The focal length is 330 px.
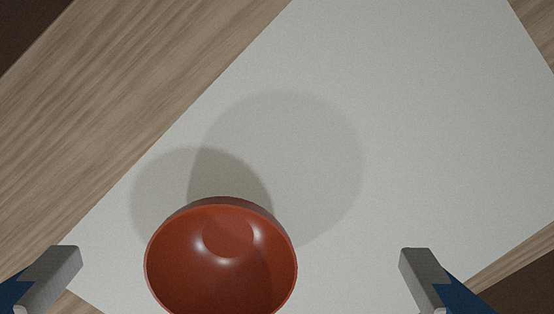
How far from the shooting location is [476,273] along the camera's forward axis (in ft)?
1.423

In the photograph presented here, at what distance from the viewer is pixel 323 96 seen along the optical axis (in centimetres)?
34.7

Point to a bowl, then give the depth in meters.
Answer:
[221, 260], 0.407 meters

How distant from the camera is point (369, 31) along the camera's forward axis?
0.327 metres

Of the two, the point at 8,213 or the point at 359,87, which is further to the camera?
the point at 8,213

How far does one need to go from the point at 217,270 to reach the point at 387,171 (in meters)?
0.236

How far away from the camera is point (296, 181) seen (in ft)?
1.246

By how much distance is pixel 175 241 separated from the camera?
37.6 cm

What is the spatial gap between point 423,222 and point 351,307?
0.496 ft

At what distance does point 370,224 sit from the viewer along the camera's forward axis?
403 millimetres

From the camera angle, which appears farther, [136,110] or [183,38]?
[136,110]

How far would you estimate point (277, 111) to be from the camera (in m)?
0.351

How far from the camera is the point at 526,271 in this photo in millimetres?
1439

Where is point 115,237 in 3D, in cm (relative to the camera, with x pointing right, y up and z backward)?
(-19.3, -9.6, -39.7)

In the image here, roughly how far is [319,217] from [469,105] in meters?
0.205

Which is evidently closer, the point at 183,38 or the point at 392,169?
the point at 183,38

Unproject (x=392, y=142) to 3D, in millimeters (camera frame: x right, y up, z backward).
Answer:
(128, 16, -367)

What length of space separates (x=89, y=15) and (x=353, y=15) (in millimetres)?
251
